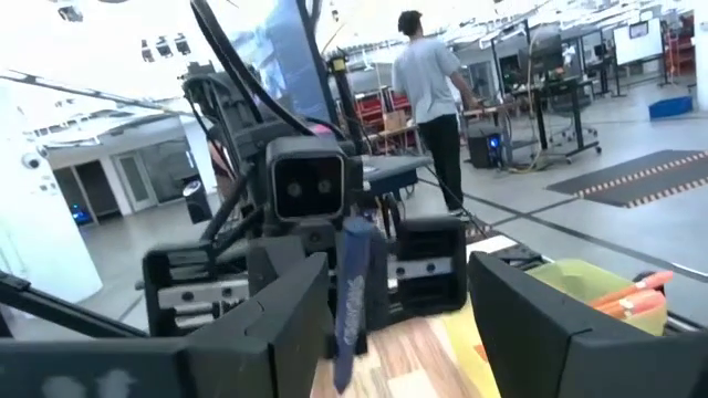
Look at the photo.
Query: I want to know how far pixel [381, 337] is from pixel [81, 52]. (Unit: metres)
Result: 4.33 metres
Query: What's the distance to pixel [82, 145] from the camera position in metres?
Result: 4.21 metres
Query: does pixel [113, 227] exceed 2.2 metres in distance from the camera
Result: yes
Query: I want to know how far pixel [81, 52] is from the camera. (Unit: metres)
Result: 3.43 metres
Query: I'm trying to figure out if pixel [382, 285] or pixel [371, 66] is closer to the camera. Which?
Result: pixel [382, 285]
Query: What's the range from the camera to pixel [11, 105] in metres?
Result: 3.22 metres
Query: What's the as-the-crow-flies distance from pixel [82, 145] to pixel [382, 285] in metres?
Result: 5.24 metres
